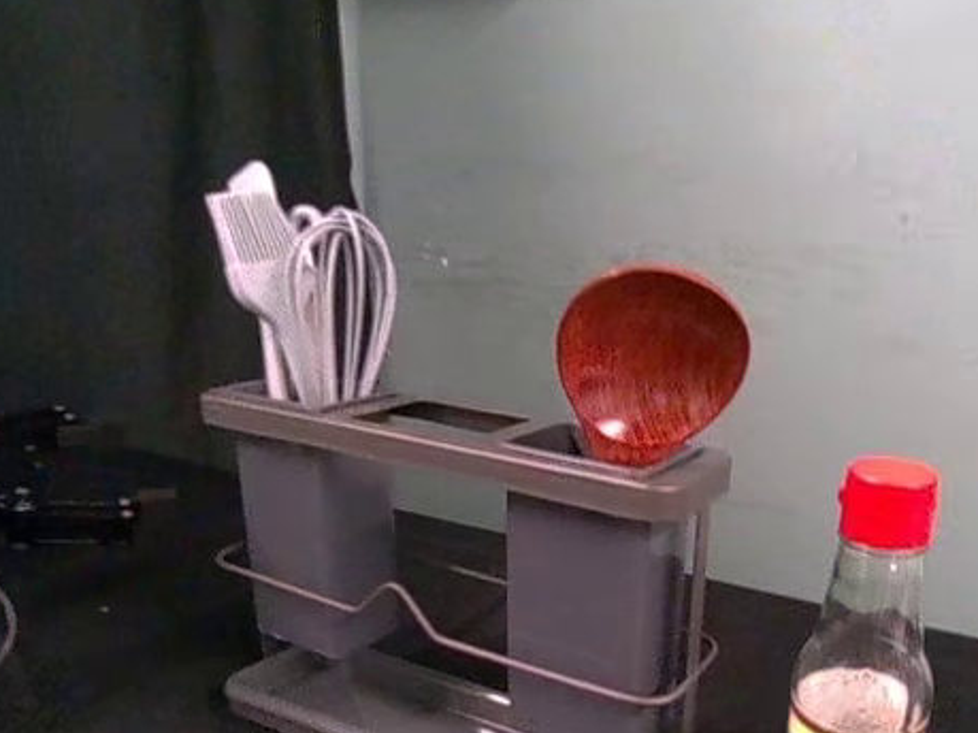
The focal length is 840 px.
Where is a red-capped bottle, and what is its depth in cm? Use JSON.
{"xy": [861, 678], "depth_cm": 25.5}
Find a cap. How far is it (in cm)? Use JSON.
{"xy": [889, 493], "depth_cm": 23.5}
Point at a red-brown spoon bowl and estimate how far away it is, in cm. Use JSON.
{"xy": [653, 341], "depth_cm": 27.3}
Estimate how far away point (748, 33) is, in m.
0.763
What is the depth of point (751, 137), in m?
0.788
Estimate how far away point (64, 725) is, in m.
0.400
